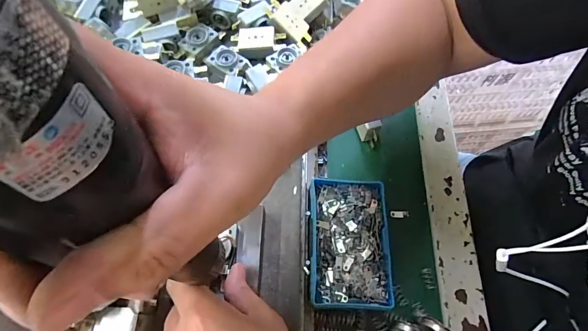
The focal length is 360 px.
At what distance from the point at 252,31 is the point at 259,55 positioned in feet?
0.08

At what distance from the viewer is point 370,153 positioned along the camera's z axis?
0.39m

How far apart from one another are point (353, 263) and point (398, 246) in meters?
0.05

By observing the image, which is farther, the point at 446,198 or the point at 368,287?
the point at 446,198

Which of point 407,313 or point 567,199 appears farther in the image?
point 407,313

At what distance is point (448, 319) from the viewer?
0.32 metres

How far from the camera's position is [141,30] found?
0.37 metres

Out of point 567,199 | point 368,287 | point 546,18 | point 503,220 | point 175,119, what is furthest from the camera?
point 503,220

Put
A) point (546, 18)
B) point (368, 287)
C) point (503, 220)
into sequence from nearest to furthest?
point (546, 18), point (368, 287), point (503, 220)

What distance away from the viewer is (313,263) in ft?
1.04

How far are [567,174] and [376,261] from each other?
0.16m

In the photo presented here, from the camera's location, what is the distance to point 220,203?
4.60 inches

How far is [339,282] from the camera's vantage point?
0.32 meters

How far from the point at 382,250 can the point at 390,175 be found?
3.37 inches

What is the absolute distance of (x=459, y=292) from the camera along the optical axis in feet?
1.08

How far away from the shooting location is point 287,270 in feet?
1.01

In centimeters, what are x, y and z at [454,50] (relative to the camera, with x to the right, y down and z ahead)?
(12.9, -9.2, 29.2)

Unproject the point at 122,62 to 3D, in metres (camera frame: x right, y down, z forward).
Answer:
(-0.049, -0.029, 0.104)

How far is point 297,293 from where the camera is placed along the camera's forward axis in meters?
0.30

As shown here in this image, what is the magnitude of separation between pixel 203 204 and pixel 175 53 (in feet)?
1.05

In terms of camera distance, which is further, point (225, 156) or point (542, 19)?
point (542, 19)

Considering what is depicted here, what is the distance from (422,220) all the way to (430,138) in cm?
9.5

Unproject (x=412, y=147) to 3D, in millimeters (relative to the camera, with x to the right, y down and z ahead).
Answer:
(127, -20, 390)
